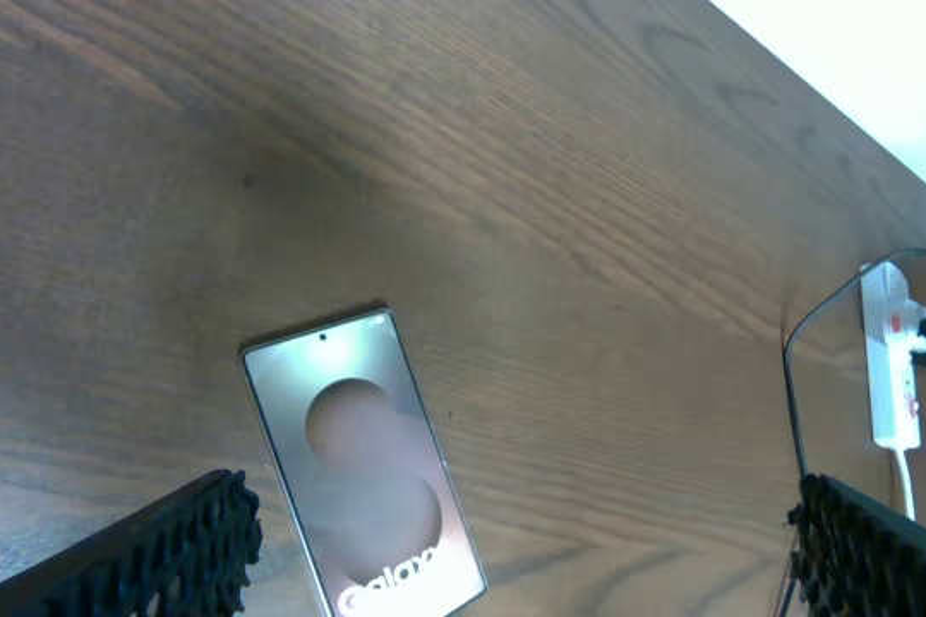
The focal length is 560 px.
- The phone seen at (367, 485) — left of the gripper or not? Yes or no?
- Yes.
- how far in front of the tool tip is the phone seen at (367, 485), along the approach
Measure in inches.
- About 5.5 in.
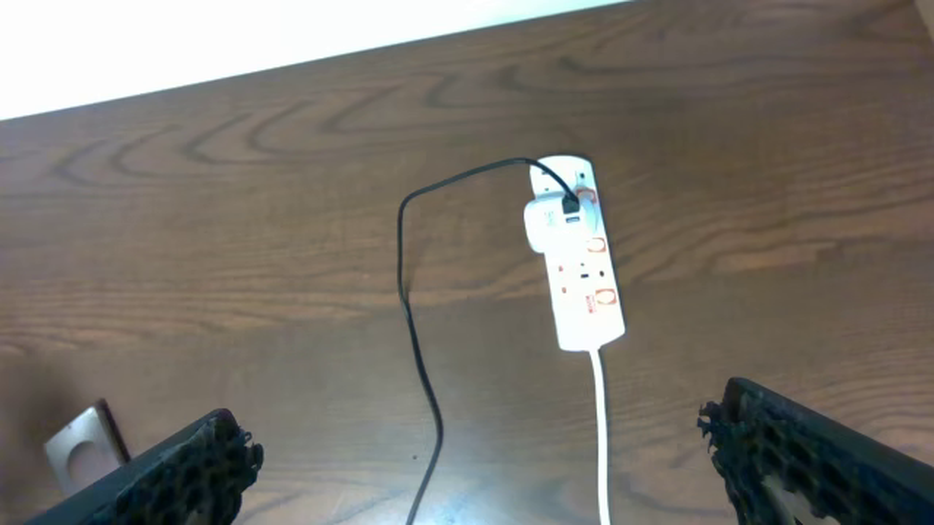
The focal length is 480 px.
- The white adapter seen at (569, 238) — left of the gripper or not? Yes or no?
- No.
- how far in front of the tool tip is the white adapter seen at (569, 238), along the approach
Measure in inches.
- About 14.3 in.
